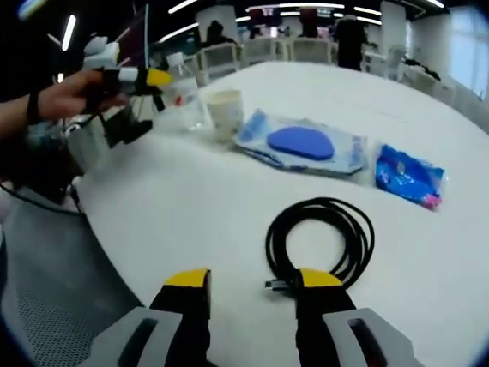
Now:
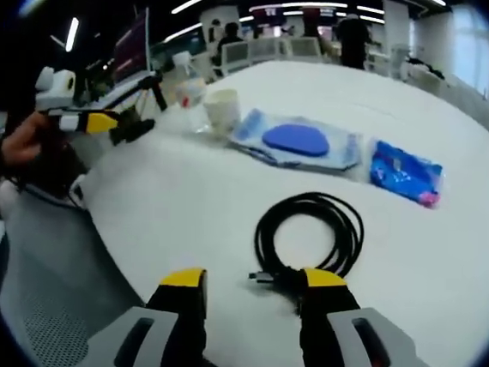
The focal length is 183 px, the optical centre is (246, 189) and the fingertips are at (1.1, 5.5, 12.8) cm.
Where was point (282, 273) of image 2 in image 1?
[294, 280]
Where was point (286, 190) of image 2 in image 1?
[293, 195]
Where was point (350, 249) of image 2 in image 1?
[360, 256]
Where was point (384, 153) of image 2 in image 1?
[389, 157]
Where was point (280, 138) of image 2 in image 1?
[285, 141]
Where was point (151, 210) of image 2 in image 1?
[153, 214]
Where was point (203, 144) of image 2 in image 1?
[206, 146]
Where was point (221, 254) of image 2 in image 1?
[228, 257]
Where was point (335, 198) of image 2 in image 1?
[345, 203]
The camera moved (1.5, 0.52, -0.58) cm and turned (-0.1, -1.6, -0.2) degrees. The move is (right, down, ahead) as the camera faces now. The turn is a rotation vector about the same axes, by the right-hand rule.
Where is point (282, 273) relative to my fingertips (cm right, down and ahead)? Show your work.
In image 1: (294, 280)
Lens distortion: too large to triangulate
Estimated depth ≈ 14.1 cm
Right of the camera ≈ 3.1 cm
Down from the camera ≈ 7.2 cm
Offset = (right, down, depth) - fingertips = (3.1, 7.2, 14.1) - (1.1, 5.5, 12.8) = (2.0, 1.7, 1.3) cm
Is that point where the fingertips would close? maybe
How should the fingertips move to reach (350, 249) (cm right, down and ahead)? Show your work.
In image 1: (360, 256)
Lens distortion: too large to triangulate
Estimated depth ≈ 14.4 cm
Right of the camera ≈ 9.8 cm
Down from the camera ≈ 5.7 cm
Offset = (right, down, depth) - fingertips = (9.8, 5.7, 14.4) - (1.1, 5.5, 12.8) = (8.7, 0.2, 1.6) cm
Is that point where the fingertips would close? no
